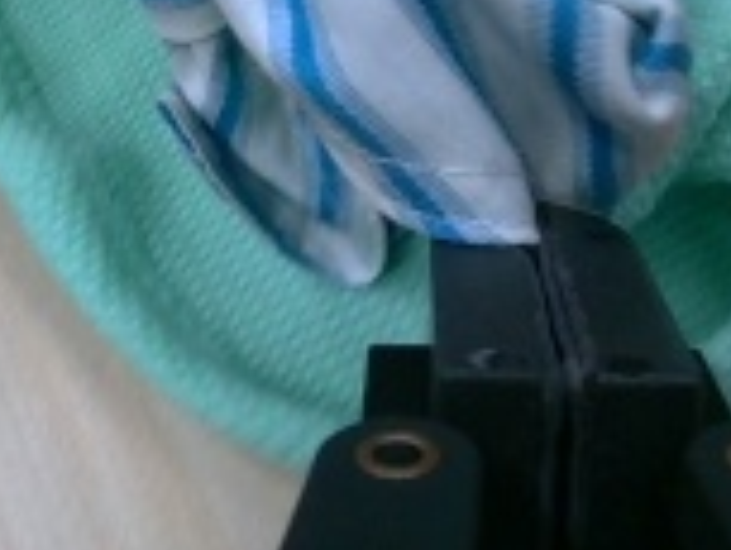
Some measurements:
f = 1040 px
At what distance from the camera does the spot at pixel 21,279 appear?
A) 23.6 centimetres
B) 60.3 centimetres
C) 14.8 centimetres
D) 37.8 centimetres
C)
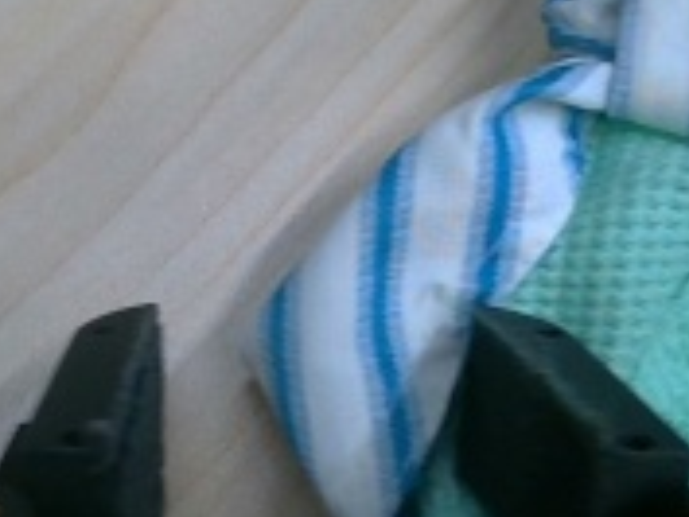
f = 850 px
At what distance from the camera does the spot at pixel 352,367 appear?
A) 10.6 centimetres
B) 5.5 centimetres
A)
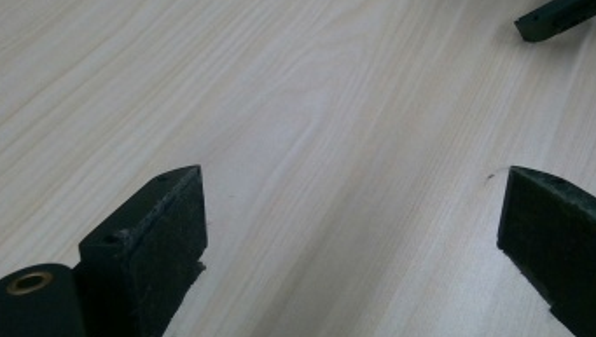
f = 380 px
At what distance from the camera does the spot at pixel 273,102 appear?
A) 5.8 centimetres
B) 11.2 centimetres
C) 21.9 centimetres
C)
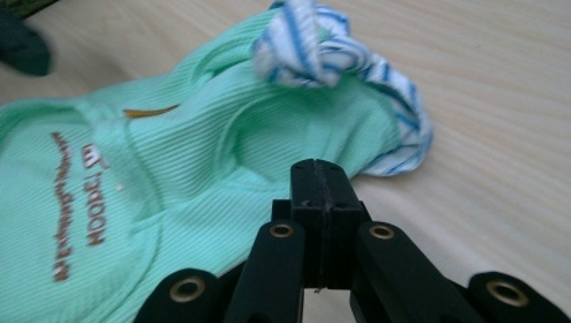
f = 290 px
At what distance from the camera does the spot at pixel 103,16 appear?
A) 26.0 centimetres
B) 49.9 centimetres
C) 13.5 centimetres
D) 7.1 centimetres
A)
